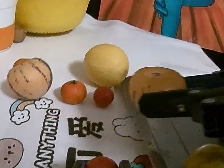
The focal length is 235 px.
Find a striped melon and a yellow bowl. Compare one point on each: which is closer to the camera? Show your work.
Striped melon: at (29, 79), depth ≈ 23.1 cm
Yellow bowl: at (52, 9), depth ≈ 37.4 cm
Comparison: 23.1 < 37.4
Answer: striped melon
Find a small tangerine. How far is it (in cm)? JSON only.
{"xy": [73, 92], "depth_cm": 25.7}
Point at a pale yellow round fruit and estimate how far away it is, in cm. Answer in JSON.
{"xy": [106, 65], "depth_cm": 28.1}
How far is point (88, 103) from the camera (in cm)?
27.1
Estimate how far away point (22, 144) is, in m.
0.20
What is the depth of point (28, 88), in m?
0.23
